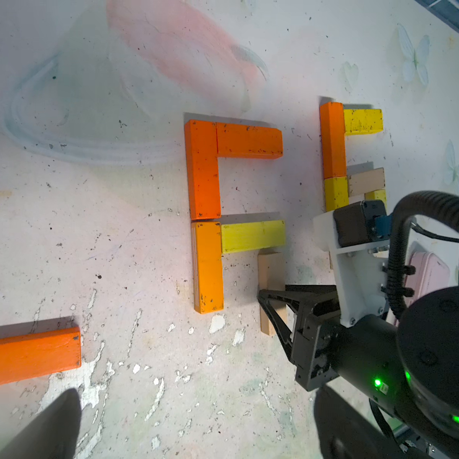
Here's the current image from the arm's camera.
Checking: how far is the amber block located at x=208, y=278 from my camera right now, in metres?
approximately 0.260 metres
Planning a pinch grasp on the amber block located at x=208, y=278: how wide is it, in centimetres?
approximately 3.2 centimetres
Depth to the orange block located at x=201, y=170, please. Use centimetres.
approximately 25.1 centimetres
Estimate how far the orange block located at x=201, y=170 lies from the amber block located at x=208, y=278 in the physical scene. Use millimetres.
approximately 100 millimetres
